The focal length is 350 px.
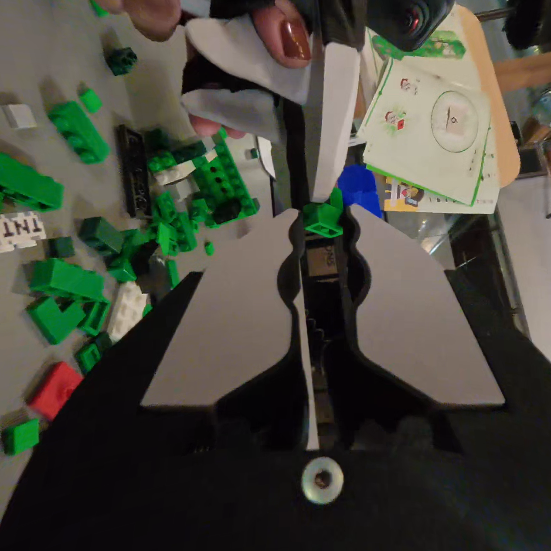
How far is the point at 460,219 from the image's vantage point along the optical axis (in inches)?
150.43

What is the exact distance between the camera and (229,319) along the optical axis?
8.4 cm

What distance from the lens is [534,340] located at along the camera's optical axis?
10.800 feet

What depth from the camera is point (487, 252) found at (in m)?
3.660

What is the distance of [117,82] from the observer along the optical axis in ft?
0.628

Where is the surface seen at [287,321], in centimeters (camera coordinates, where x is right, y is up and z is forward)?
(0.4, -1.0, 8.2)

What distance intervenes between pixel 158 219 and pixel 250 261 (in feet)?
0.422

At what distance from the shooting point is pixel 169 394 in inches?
2.82

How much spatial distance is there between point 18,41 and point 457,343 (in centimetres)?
18.1

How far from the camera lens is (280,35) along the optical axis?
0.113 meters

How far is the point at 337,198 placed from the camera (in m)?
0.139

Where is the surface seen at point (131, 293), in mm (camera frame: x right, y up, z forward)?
(-66, -6, 181)
